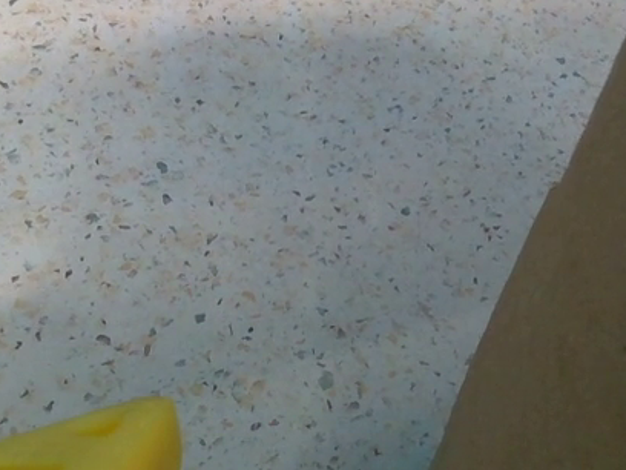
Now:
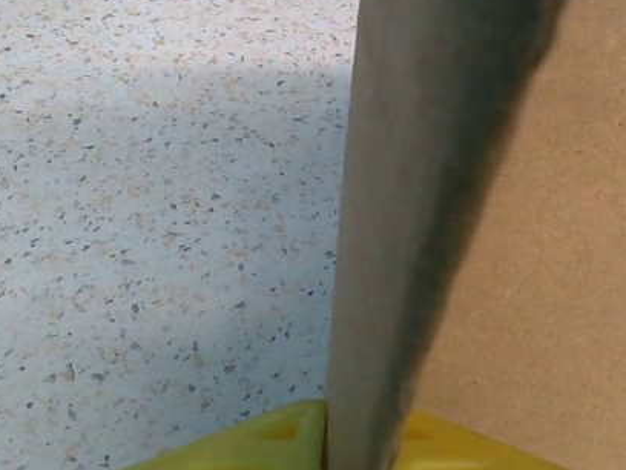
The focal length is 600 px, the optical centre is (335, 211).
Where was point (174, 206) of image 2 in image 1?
out of view
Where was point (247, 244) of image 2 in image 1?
out of view
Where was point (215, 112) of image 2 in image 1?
out of view
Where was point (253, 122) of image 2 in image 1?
out of view
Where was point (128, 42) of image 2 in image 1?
out of view
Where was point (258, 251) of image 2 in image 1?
out of view
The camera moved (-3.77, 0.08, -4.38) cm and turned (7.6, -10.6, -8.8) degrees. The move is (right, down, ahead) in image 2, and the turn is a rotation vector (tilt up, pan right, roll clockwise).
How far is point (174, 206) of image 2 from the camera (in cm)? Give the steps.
Same point in image 1: out of view, so can't triangulate
Estimated depth ≈ 23.5 cm
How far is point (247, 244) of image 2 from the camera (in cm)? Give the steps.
Same point in image 1: out of view, so can't triangulate
Estimated depth ≈ 22.7 cm
